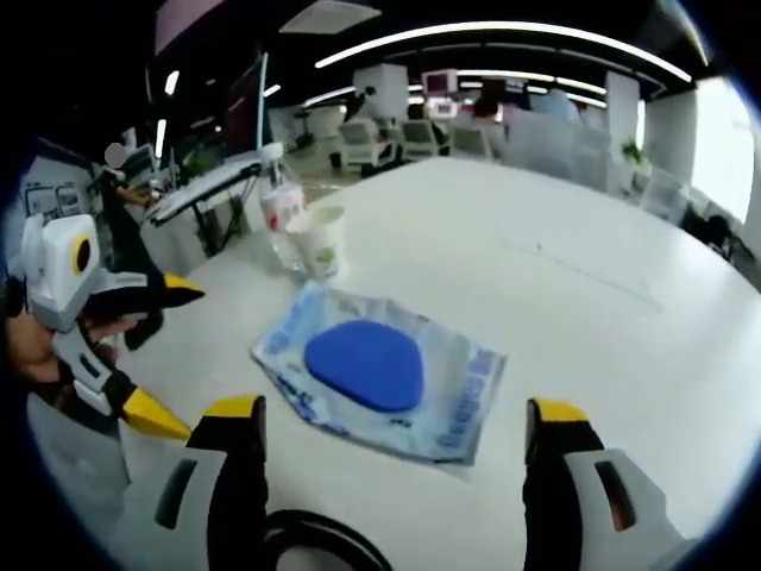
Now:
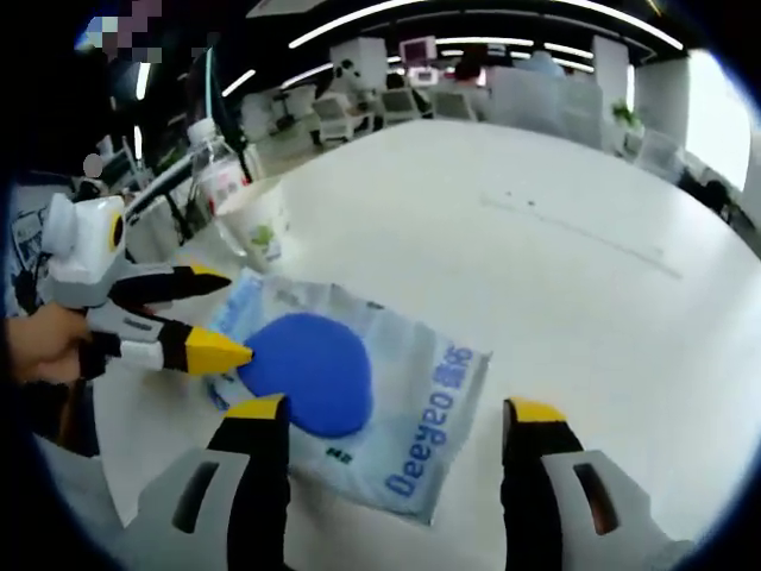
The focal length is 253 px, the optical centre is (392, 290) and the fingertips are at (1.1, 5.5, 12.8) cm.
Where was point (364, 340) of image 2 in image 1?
[416, 342]
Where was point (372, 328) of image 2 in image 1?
[422, 334]
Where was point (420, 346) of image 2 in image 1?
[458, 348]
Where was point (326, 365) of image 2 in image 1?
[387, 359]
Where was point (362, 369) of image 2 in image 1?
[415, 362]
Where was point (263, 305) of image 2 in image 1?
[325, 312]
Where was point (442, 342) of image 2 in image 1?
[474, 345]
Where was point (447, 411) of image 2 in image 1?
[480, 390]
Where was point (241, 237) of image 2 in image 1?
[307, 255]
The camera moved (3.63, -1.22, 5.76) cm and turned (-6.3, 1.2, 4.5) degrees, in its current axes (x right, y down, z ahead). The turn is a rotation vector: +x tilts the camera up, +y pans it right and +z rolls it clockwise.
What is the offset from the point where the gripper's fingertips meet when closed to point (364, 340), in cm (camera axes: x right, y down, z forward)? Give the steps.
Match in image 1: (416, 342)
Lens distortion: small
With the camera's turn undone = (416, 342) rotated by (6.3, -1.2, -4.5) degrees = (413, 312)
Shift in x = 413 - 364 = 49 px
Pixels from centre = 413 - 392 = 21 px
Depth = (focal length * move right - pixels from centre * move ahead) / shift = (253 * 3.63 - 21 * 5.76) / 49 = (918.39 - 120.96) / 49 = 797.43 / 49 = 16.3 cm
Right of the camera = (x - centre x) * depth / focal length = (364 - 392) * 16.3 / 253 = -1.8 cm
Down from the camera = (y - centre y) * depth / focal length = (340 - 290) * 16.3 / 253 = 3.2 cm
Offset = (right, down, depth) - fingertips = (-1.8, 3.2, 16.3) - (1.1, 5.5, 12.8) = (-2.9, -2.3, 3.5) cm
Between the fingers? no
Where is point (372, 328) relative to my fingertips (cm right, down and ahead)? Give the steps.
Match in image 1: (422, 334)
Lens distortion: small
With the camera's turn undone = (422, 334) rotated by (6.3, -1.2, -4.5) degrees = (419, 303)
Shift in x = 419 - 372 = 47 px
Pixels from centre = 419 - 392 = 27 px
Depth = (focal length * move right - pixels from centre * move ahead) / shift = (253 * 3.63 - 27 * 5.76) / 47 = (918.39 - 155.52) / 47 = 762.87 / 47 = 16.2 cm
Right of the camera = (x - centre x) * depth / focal length = (372 - 392) * 16.2 / 253 = -1.3 cm
Down from the camera = (y - centre y) * depth / focal length = (328 - 290) * 16.2 / 253 = 2.4 cm
Offset = (right, down, depth) - fingertips = (-1.3, 2.4, 16.2) - (1.1, 5.5, 12.8) = (-2.4, -3.1, 3.4) cm
Between the fingers? no
